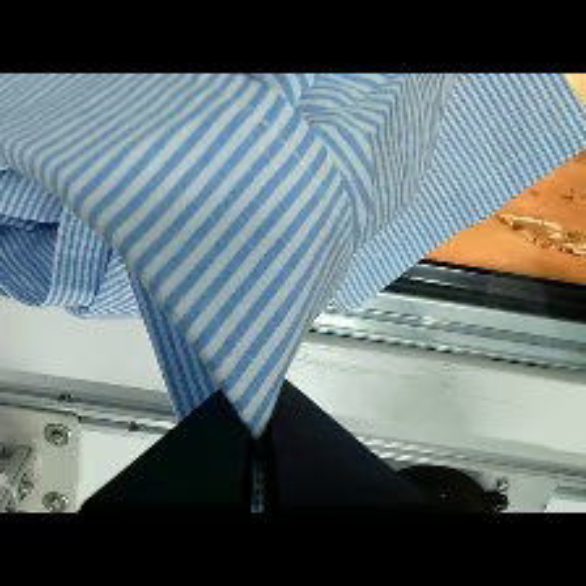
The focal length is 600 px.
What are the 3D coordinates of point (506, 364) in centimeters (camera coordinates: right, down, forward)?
(18.2, 2.9, 43.3)

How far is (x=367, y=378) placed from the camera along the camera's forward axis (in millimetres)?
443

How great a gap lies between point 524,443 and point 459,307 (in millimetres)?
129

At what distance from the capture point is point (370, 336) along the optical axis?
429 millimetres

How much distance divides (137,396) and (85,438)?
0.059 m

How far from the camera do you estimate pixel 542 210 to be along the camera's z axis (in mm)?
383

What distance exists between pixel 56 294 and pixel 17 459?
150mm

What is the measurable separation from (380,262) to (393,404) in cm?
12.0

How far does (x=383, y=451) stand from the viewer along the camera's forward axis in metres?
0.465

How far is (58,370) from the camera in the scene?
17.83 inches

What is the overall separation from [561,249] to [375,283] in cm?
12.4

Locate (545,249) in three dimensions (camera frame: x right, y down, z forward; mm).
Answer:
(191, -49, 395)

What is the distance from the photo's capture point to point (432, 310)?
41.8cm

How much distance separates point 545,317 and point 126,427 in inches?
12.47

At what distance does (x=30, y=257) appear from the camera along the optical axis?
0.395m

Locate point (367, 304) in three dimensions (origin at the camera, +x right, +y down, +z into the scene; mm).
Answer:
(79, -14, 419)

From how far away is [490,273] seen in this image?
0.407 meters

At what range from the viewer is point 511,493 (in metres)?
0.470
